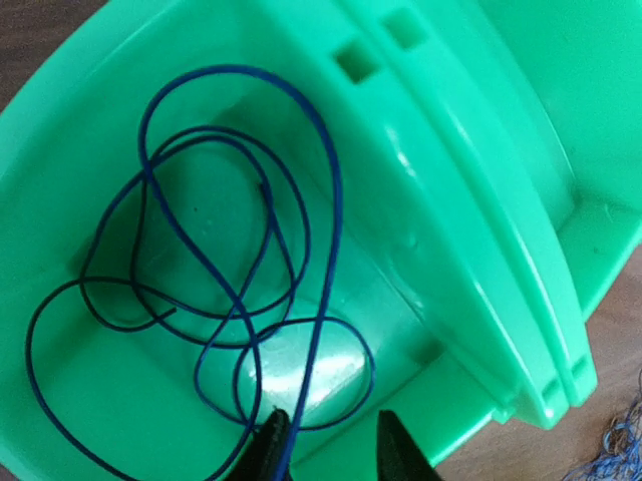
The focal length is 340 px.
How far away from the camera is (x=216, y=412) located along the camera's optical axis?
0.134 metres

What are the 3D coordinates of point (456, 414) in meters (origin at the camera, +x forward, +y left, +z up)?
(0.121, -0.052, -0.067)

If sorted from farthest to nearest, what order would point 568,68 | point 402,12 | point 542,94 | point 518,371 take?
point 542,94 > point 568,68 > point 518,371 > point 402,12

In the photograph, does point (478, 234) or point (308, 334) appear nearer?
point (478, 234)

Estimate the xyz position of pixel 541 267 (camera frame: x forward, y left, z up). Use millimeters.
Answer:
(57, -41, -3)

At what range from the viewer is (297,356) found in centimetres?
13.8

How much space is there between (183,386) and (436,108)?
0.458 feet

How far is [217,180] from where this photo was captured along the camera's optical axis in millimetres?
118

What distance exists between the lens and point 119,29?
0.128 ft

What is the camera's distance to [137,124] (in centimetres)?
6.9

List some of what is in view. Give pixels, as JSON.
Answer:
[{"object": "single blue cable", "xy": [240, 250]}]

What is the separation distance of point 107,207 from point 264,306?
0.071 m

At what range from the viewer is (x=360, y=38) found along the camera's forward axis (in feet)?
0.150

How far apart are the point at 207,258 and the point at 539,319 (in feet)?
0.361

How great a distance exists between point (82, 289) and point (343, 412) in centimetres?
12.9

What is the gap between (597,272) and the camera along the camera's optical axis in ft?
0.395

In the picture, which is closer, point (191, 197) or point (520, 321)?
point (520, 321)

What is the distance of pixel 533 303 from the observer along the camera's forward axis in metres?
0.060
